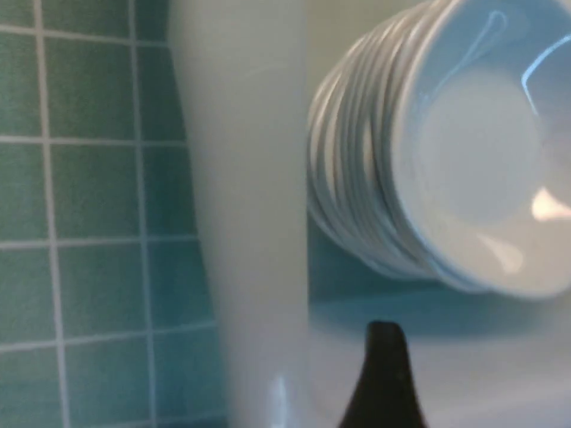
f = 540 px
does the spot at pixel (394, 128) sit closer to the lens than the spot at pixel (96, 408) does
yep
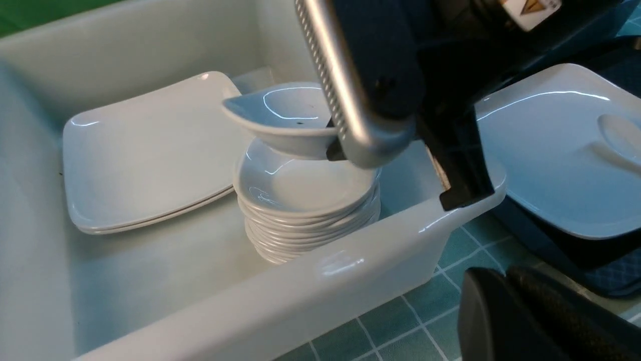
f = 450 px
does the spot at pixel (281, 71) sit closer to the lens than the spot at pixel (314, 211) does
nope
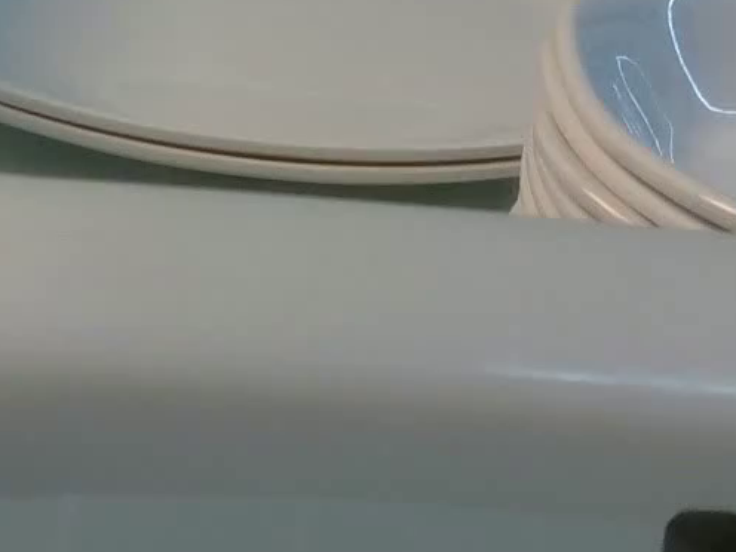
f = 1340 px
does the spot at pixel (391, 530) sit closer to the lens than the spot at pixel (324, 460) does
nope
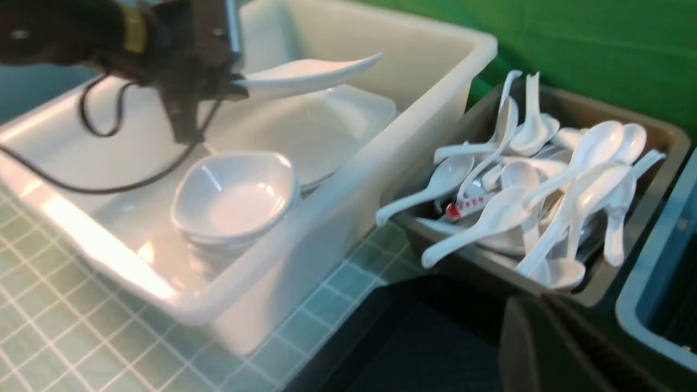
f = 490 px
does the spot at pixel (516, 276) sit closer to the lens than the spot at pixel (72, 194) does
yep
